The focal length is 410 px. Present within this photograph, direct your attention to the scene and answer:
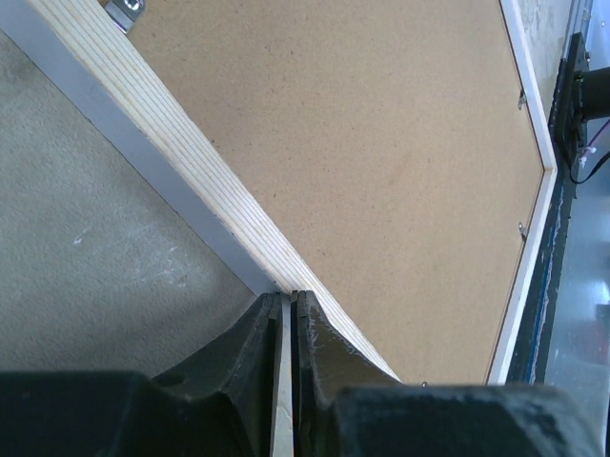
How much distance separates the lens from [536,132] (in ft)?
1.326

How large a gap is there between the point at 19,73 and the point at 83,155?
0.024 meters

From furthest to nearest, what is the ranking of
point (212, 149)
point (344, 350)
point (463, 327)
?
1. point (463, 327)
2. point (212, 149)
3. point (344, 350)

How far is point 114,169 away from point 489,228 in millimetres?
280

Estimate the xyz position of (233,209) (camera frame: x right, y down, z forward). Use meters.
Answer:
(-0.023, -0.006, 0.130)

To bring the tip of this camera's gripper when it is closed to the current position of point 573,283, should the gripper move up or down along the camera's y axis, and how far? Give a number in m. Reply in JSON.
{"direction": "down", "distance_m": 0.047}

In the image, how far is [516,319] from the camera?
34.2 centimetres

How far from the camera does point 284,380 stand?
0.536 feet

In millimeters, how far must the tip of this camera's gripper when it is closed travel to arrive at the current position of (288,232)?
28

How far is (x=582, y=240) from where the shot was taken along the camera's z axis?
1.901ft

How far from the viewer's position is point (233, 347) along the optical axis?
0.301 ft

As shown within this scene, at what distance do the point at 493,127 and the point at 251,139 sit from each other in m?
0.248

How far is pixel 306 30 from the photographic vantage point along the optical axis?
0.562 feet

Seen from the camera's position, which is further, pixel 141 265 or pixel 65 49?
pixel 141 265

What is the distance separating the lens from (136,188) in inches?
4.93

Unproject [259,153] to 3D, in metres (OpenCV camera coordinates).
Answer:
(-0.017, -0.028, 0.152)

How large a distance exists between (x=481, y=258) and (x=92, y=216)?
27.2 cm

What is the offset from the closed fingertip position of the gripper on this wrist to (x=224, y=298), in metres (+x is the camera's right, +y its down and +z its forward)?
(-0.023, -0.001, 0.000)

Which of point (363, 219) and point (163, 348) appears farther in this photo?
point (363, 219)

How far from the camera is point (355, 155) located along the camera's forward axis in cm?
19.4

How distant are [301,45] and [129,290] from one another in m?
0.116

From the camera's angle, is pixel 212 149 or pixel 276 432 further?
pixel 276 432

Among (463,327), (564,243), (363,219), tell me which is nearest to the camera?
(363,219)

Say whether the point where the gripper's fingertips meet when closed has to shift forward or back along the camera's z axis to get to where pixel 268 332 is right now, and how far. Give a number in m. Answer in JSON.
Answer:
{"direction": "back", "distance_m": 0.039}

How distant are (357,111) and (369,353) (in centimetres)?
11.5

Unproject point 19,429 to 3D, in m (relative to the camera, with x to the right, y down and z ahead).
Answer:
(-0.021, 0.015, 0.030)

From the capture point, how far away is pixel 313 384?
0.231ft
